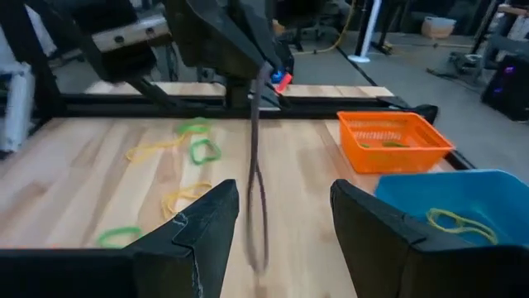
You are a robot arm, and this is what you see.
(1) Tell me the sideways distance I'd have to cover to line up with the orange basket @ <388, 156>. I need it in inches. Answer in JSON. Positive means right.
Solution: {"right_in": 7.0}
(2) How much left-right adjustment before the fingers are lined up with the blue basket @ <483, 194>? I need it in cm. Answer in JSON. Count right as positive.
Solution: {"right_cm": 28.7}
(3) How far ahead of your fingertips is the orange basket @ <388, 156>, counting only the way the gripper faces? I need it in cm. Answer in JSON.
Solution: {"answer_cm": 27.4}
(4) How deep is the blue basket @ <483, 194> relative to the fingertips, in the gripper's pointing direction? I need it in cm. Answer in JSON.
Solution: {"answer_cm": 21.7}
